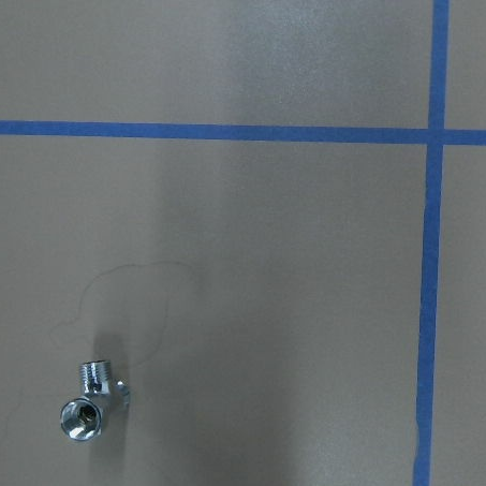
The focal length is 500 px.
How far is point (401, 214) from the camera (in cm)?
32.2
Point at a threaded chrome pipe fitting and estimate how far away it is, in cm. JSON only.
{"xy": [84, 413], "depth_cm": 29.3}
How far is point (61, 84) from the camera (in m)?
0.351
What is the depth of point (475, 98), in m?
0.321
